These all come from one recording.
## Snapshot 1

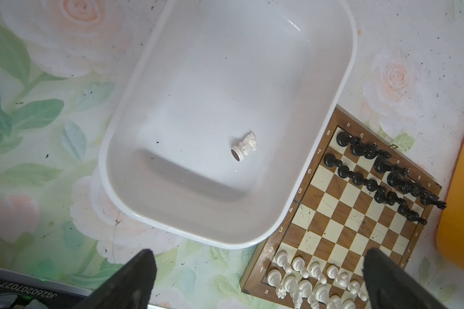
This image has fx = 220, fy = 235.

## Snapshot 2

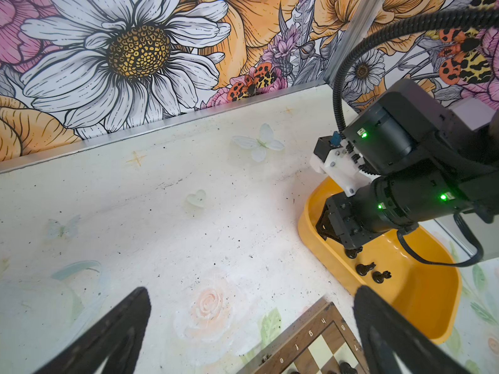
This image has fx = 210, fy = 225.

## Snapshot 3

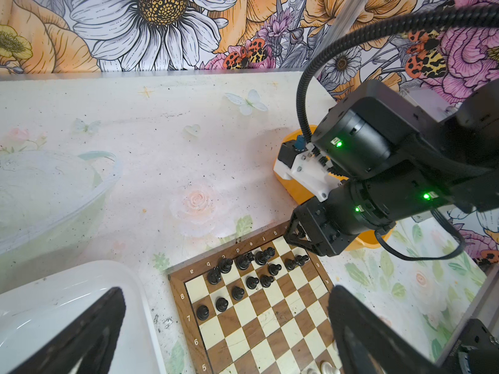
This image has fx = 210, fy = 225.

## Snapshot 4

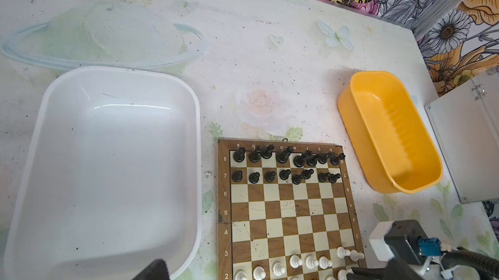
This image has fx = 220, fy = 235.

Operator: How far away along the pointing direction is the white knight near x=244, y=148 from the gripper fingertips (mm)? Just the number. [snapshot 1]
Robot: 151
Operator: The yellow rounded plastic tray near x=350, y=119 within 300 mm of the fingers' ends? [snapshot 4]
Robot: no
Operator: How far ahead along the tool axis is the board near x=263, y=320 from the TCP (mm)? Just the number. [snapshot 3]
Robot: 116
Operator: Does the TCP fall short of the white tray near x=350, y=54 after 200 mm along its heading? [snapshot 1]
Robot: no
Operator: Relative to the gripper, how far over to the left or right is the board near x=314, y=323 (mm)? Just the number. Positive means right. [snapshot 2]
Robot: 88
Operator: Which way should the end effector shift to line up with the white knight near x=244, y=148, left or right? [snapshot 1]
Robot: left
